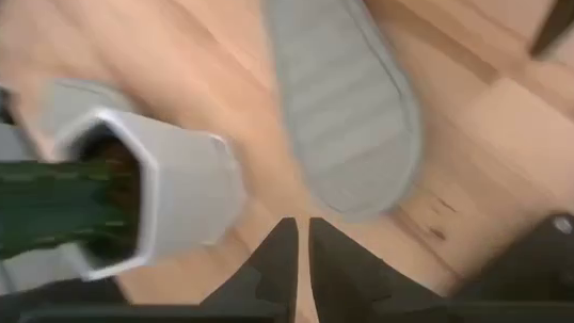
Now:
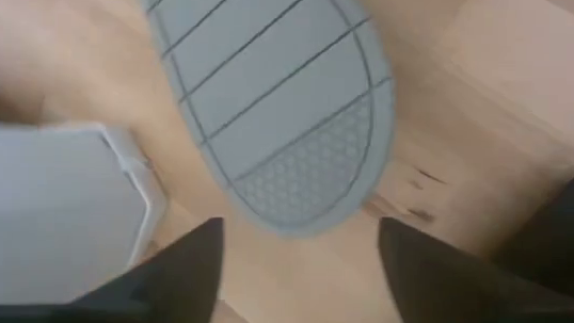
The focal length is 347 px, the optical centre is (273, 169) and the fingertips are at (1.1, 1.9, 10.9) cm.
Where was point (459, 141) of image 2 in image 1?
[470, 183]
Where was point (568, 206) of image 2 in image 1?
[540, 236]
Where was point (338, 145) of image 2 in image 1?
[381, 165]
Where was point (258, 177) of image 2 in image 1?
[328, 177]
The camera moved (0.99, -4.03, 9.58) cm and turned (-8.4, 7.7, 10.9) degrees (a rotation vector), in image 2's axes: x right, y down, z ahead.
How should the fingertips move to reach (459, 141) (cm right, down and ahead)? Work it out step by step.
In image 1: (470, 183)
Lens distortion: small
With the camera's turn undone = (470, 183) rotated by (8.4, -7.7, -10.9) degrees = (409, 101)
Parallax in x = 409 − 459 = -50 px
Pixels from centre = 409 − 273 = 136 px
Depth = (focal length × move right − pixels from centre × move ahead) ÷ parallax = (347 × 0.99 − 136 × 9.58) ÷ (-50) = (343.53 − 1302.88) ÷ (-50) = -959.35 ÷ (-50) = 19.2 cm
Right of the camera = (x − centre x) × depth ÷ focal length = (459 − 273) × 19.2 ÷ 347 = 10.3 cm
Down from the camera = (y − centre y) × depth ÷ focal length = (141 − 169) × 19.2 ÷ 347 = -1.5 cm
From the fingertips = (right, down, depth) − fingertips = (10.3, -1.5, 19.2) − (1.1, 1.9, 10.9) = (9.2, -3.4, 8.3) cm
Would closing now pinch that exact spot? no
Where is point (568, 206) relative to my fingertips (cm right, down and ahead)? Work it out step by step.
In image 1: (540, 236)
Lens distortion: small
With the camera's turn undone = (540, 236) rotated by (8.4, -7.7, -10.9) degrees = (473, 139)
Parallax in x = 473 − 568 = -95 px
Pixels from centre = 473 − 273 = 200 px
Depth = (focal length × move right − pixels from centre × move ahead) ÷ parallax = (347 × 0.99 − 200 × 9.58) ÷ (-95) = (343.53 − 1916) ÷ (-95) = -1572.47 ÷ (-95) = 16.6 cm
Right of the camera ≈ 14.3 cm
Down from the camera ≈ 1.8 cm
From the fingertips = (right, down, depth) − fingertips = (14.3, 1.8, 16.6) − (1.1, 1.9, 10.9) = (13.2, -0.1, 5.7) cm
Would closing now pinch that exact spot? no
